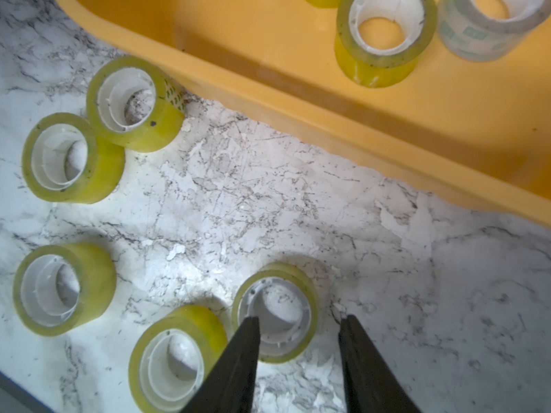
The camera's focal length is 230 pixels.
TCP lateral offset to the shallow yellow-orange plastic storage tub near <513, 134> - 4 in to the right.
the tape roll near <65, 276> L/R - Left.
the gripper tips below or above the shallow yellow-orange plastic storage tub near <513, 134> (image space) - Below.
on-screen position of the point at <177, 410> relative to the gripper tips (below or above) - Below.
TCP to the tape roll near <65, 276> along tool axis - 2 in.
